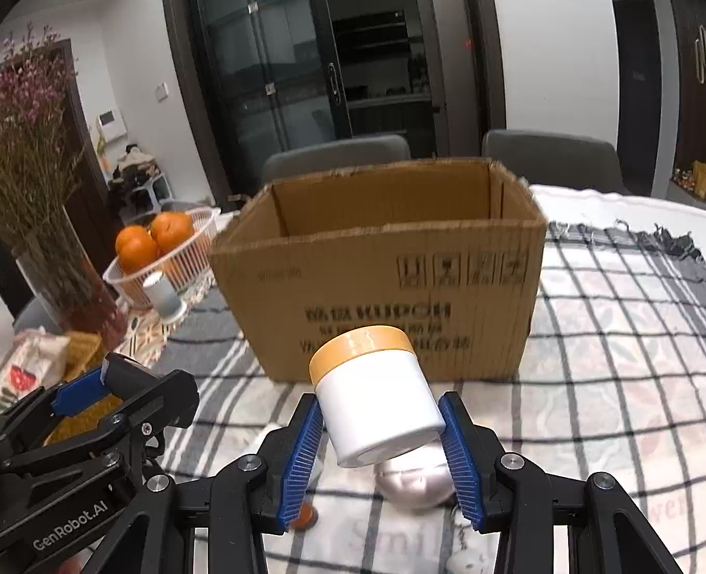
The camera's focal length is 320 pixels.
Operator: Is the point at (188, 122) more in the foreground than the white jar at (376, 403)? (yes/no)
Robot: No.
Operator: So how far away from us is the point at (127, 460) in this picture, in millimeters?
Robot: Its depth is about 72 millimeters.
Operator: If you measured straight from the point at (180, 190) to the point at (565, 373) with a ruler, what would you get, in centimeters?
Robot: About 206.2 centimeters, straight-line.
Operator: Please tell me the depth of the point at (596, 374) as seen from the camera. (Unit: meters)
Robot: It's 0.225 meters away.
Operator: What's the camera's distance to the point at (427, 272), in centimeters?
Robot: It's roughly 19.2 centimeters from the lens.
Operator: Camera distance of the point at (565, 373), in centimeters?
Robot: Looks like 23.7 centimeters.
